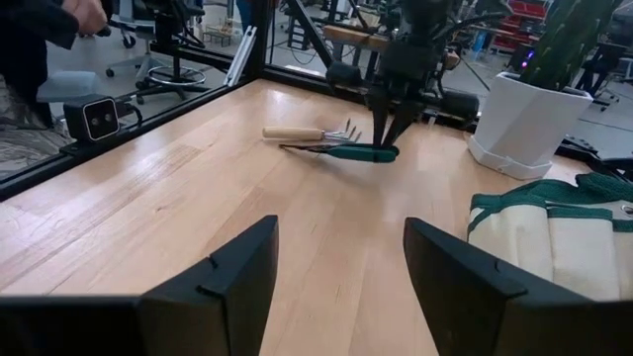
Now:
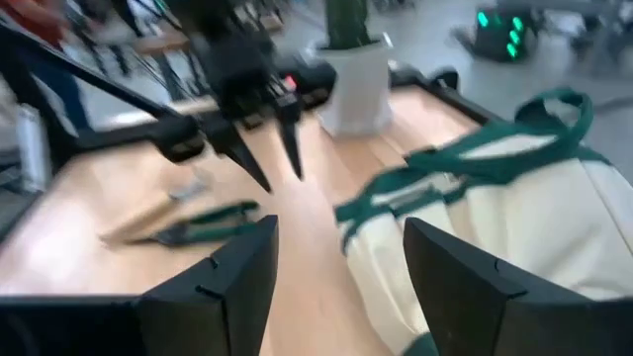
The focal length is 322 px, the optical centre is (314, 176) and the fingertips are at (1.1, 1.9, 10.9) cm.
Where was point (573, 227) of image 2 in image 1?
out of view
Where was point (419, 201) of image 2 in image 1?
[581, 212]
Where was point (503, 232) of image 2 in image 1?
out of view
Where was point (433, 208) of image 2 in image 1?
[595, 222]
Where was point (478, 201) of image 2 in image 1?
out of view
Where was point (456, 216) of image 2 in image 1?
[617, 242]
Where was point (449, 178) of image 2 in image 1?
[625, 210]
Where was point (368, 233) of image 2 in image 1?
[513, 215]
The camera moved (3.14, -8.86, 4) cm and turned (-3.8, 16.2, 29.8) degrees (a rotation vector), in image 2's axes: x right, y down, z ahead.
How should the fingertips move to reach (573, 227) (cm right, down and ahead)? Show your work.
Match in image 1: out of view, so can't triangulate
Depth ≈ 19.2 cm
Right of the camera ≈ 15.6 cm
Down from the camera ≈ 3.1 cm
From the fingertips = (right, down, depth) - fingertips = (15.6, 3.1, 19.2) - (1.1, 1.9, 10.9) = (14.5, 1.2, 8.3) cm
Between the fingers? no
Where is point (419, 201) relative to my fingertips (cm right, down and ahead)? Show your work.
Match in image 1: (581, 212)
Lens distortion: small
Without the rotation = (581, 212) rotated by (3.8, -16.2, -29.8) degrees = (439, 92)
Disparity in y = 92 - 201 = -109 px
Pixels from centre = 92 - 176 = -84 px
Depth = (focal length × move down - pixels from centre × move ahead) / disparity = (322 × (-8.86) - (-84) × 4) / (-109) = (-2852.92 - (-336)) / (-109) = -2516.92 / (-109) = 23.1 cm
Right of the camera = (x - centre x) × depth / focal length = (419 - 314) × 23.1 / 322 = 7.5 cm
Down from the camera = (y - centre y) × depth / focal length = (201 - 176) × 23.1 / 322 = 1.8 cm
From the fingertips = (right, down, depth) - fingertips = (7.5, 1.8, 23.1) - (1.1, 1.9, 10.9) = (6.4, -0.1, 12.2) cm
Between the fingers? no
